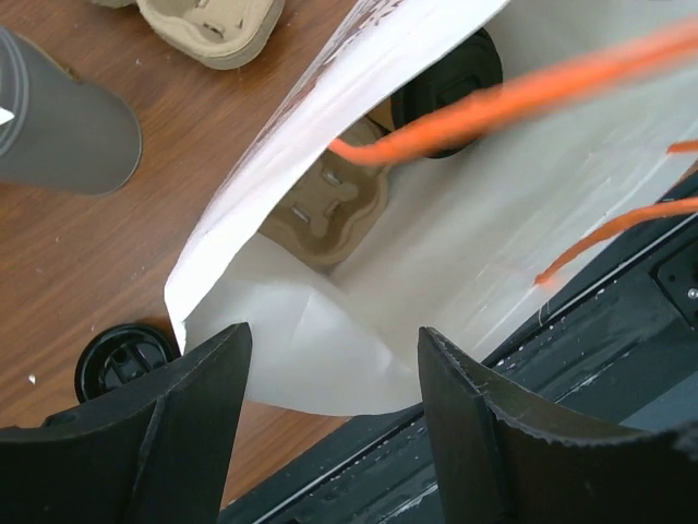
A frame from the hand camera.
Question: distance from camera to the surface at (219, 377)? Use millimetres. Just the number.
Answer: 114

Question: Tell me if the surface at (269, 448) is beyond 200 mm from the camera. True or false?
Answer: true

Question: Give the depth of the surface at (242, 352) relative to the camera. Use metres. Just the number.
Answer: 0.137

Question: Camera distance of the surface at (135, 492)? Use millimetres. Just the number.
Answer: 71

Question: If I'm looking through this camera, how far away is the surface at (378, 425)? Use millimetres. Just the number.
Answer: 411

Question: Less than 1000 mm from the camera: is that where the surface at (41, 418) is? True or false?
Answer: true

